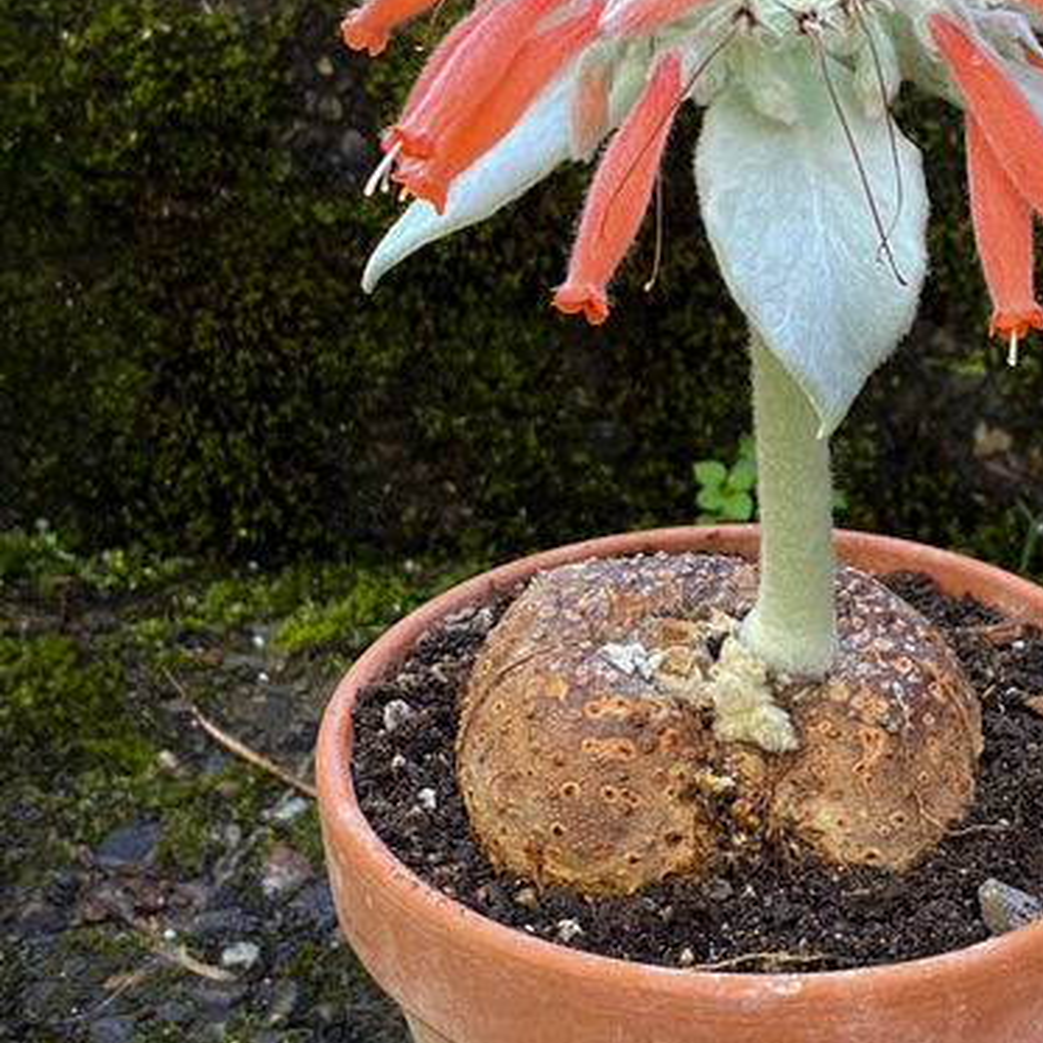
Question: So how far is the flower cluster @ column 798, row 37 from the clay pot rim @ column 831, row 988?
1. 0.072 m 2. 0.040 m 3. 0.023 m 4. 0.128 m
Answer: 4

Question: What's the camera depth reading for the clay pot rim @ column 831, row 988?
1. 0.064 m 2. 0.217 m 3. 0.118 m 4. 0.400 m
Answer: 4

Question: does the camera sit more than 0.7 m from the white woolly leaf @ column 817, row 227
1. Yes 2. No
Answer: 2

Question: Say how far the white woolly leaf @ column 817, row 227 is from the potted plant @ column 767, row 647.
1. 0.092 m 2. 0.146 m
Answer: 1

Question: What's the z-distance of the potted plant @ column 767, row 647 from the camera?
1. 0.447 m 2. 0.242 m
Answer: 1

Question: Work out how much farther the point at column 406, row 678 lies from the camera than the flower cluster @ column 798, row 37 does.
1. 0.127 m 2. 0.089 m 3. 0.182 m 4. 0.063 m
Answer: 2

Question: If you measured straight from the point at column 1027, row 157 to the point at column 826, row 829 with a ruler, what would you get?
1. 0.054 m 2. 0.116 m
Answer: 2

Question: how far away is the point at column 1027, row 157 from the camera in this shot
1. 1.495 m 2. 0.748 m 3. 0.374 m
Answer: 3

